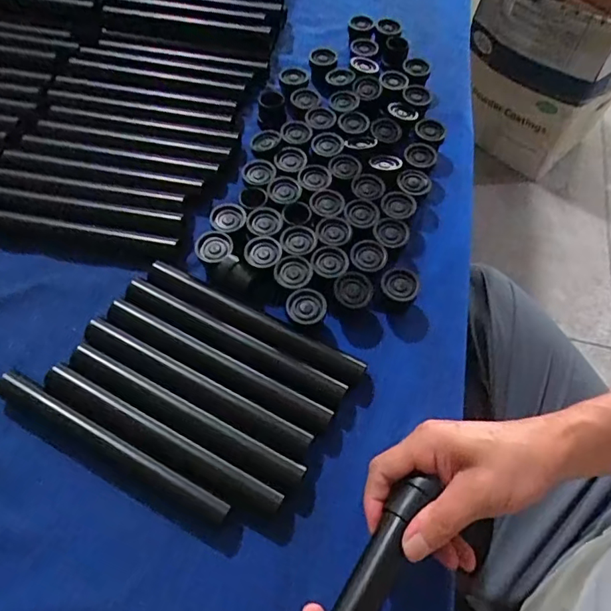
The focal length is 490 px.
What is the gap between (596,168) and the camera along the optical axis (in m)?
1.456

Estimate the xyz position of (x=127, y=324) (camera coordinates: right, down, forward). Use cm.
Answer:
(-15.8, 1.7, 43.5)

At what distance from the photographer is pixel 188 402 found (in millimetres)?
404

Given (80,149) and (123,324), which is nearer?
(123,324)

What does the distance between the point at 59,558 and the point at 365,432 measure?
0.826 ft

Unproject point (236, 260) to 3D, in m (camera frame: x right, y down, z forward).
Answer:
(-0.064, -0.043, 0.459)

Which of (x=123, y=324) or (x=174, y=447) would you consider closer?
(x=174, y=447)

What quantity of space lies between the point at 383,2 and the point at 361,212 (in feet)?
1.734

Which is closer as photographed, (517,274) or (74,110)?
(74,110)

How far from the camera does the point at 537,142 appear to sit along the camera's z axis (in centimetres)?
136.2

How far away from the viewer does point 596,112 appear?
137.4cm

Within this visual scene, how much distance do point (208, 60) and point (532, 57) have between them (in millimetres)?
900

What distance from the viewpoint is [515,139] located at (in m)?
1.382

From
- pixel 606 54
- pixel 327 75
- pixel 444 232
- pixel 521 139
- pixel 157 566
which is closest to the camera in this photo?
pixel 157 566

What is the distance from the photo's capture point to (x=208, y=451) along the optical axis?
38.5 centimetres

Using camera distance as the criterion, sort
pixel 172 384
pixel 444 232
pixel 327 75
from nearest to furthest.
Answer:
pixel 172 384
pixel 444 232
pixel 327 75

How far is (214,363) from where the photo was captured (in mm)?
421

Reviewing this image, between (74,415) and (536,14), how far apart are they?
3.938 ft

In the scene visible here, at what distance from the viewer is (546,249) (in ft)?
4.412

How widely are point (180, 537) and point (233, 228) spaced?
0.897ft

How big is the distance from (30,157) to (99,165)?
0.242 ft

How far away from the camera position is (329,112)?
1.802 feet

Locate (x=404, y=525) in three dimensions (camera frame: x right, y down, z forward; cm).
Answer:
(6.4, 14.3, 31.9)
